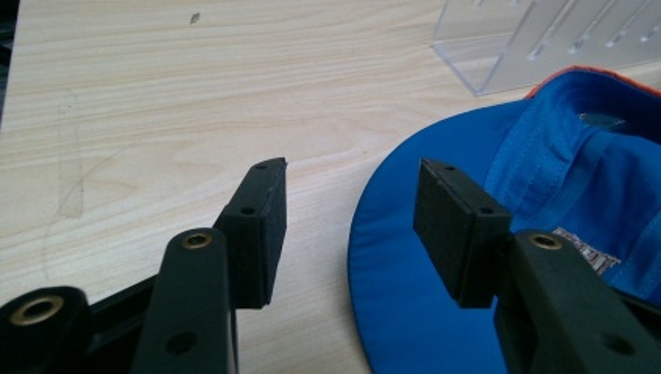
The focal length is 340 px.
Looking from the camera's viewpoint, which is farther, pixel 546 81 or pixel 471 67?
pixel 471 67

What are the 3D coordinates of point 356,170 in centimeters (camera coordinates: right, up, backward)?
(1.4, 0.9, -18.7)

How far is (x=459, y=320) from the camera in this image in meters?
0.143

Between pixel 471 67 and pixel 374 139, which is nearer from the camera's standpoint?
pixel 374 139

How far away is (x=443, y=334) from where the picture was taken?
0.459 feet

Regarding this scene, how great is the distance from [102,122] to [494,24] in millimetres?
293

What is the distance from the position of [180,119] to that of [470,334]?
0.182 metres

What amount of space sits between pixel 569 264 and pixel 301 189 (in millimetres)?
127

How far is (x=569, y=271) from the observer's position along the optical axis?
0.063 metres

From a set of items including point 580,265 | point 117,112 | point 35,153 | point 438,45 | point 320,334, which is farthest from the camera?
point 438,45

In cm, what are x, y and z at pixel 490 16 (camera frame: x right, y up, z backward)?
(12.7, 13.6, -26.8)

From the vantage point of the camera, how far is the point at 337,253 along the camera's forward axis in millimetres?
158

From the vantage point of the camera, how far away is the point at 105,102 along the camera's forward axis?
191mm

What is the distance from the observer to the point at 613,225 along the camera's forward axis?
0.524 feet

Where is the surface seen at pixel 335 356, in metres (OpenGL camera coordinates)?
(0.002, -0.067, -0.133)

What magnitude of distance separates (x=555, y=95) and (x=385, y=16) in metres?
0.161

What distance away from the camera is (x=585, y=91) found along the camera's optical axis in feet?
0.616

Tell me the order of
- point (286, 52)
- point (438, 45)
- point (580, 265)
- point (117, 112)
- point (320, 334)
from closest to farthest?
point (580, 265)
point (320, 334)
point (117, 112)
point (286, 52)
point (438, 45)

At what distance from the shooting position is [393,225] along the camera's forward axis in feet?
0.471

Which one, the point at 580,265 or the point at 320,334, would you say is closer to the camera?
the point at 580,265

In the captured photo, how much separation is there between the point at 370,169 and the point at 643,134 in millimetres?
166

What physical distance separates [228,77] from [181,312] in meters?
0.191

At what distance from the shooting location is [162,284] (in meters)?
0.061
